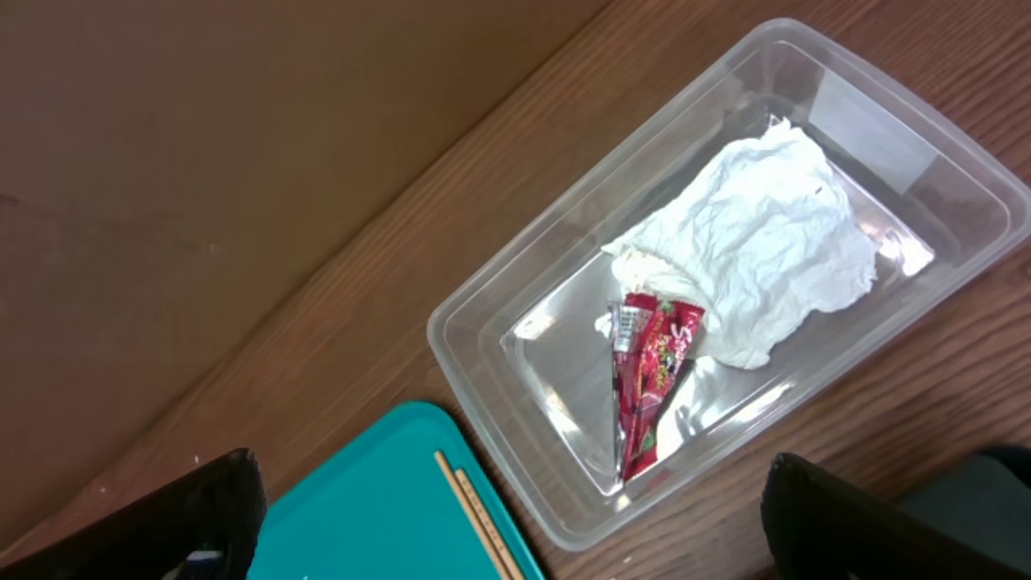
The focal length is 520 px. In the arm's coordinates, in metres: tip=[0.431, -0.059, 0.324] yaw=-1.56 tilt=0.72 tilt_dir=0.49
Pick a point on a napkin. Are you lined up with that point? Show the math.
Napkin: pixel (757, 248)
Spot straight below the gripper: (677, 415)
Error right in the image ≈ 0.063 m
Error up in the image ≈ 0.117 m
Image right, in the arm's axes = (cos(yaw), sin(yaw)) = (cos(-1.56), sin(-1.56)) = (0.011, -1.000)
Image up, in the arm's axes = (-sin(yaw), cos(yaw)) = (1.000, 0.011)
Move = error right · image right + error up · image up = 0.063 · (0.011, -1.000) + 0.117 · (1.000, 0.011) = (0.118, -0.062) m
Target = tip + move = (0.431, -0.059) + (0.118, -0.062) = (0.549, -0.121) m
Distance to move = √(0.118² + (-0.062)²) = 0.133 m
Lined up (within 0.02 m)? 0.133 ≥ 0.02, so no
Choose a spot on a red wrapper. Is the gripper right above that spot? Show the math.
Red wrapper: pixel (648, 379)
Spot straight below the gripper: (677, 415)
Error right in the image ≈ -0.013 m
Error up in the image ≈ 0.025 m
Image right, in the arm's axes = (cos(yaw), sin(yaw)) = (cos(-1.56), sin(-1.56)) = (0.011, -1.000)
Image up, in the arm's axes = (-sin(yaw), cos(yaw)) = (1.000, 0.011)
Move = error right · image right + error up · image up = -0.013 · (0.011, -1.000) + 0.025 · (1.000, 0.011) = (0.025, 0.013) m
Target = tip + move = (0.431, -0.059) + (0.025, 0.013) = (0.456, -0.046) m
Distance to move = √(0.025² + 0.013²) = 0.028 m
Lined up (within 0.02 m)? 0.028 ≥ 0.02, so no
